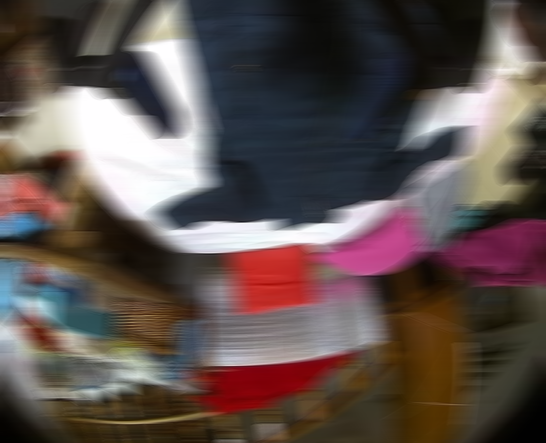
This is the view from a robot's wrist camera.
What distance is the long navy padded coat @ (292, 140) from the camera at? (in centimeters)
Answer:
39.7
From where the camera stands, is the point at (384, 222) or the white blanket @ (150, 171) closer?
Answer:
white blanket @ (150, 171)
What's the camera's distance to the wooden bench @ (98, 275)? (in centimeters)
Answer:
41.4
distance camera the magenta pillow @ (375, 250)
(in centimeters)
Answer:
70.1
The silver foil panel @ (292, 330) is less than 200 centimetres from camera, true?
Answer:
yes
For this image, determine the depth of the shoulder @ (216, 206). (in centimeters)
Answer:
51.7
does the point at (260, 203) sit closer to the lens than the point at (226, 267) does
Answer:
yes
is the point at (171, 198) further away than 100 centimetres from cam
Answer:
no
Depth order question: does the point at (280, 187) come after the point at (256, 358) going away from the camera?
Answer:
no
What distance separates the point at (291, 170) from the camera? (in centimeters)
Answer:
48.4
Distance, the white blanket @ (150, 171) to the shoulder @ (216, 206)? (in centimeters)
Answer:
18.9
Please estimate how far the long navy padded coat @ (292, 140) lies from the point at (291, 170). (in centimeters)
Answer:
9.6
